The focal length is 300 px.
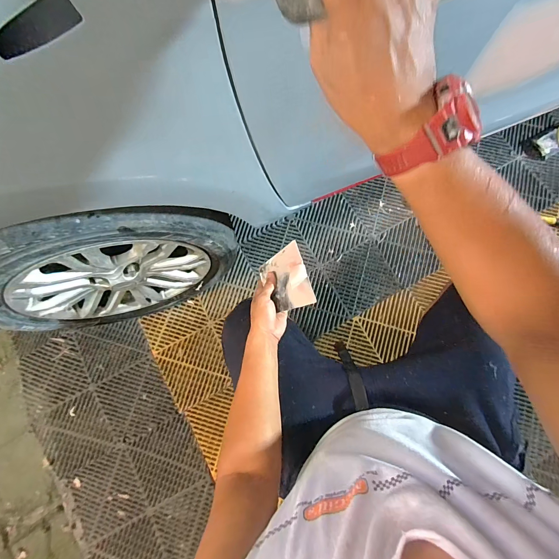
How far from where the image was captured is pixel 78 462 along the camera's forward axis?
0.903 metres

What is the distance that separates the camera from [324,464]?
0.375m

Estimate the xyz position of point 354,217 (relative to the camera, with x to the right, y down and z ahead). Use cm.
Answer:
(25.9, -21.5, 102.3)

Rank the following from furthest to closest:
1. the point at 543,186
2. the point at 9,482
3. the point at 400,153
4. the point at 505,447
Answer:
the point at 543,186 > the point at 9,482 > the point at 505,447 > the point at 400,153

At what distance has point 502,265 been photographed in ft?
0.784

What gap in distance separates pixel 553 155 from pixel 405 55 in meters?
1.224

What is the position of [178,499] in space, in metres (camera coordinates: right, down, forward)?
(-0.281, 0.614, 0.844)

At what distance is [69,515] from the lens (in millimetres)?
876

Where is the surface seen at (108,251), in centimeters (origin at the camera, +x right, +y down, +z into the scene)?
(-34.3, -5.7, 61.5)

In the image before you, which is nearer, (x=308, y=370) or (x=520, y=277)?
(x=520, y=277)

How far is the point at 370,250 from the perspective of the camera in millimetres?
1000

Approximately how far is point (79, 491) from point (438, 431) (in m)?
1.004

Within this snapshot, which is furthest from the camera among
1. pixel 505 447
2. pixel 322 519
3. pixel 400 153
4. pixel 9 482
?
pixel 9 482

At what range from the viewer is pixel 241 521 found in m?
0.337

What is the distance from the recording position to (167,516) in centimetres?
84.1

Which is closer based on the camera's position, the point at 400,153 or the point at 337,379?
the point at 400,153

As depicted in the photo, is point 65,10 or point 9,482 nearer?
point 65,10

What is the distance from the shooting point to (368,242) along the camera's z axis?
1.003m

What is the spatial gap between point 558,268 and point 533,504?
0.200 m

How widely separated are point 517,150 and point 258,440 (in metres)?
1.274

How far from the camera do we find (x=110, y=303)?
826 millimetres

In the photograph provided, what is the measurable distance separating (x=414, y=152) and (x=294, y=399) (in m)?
0.476

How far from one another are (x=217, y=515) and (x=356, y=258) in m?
0.798
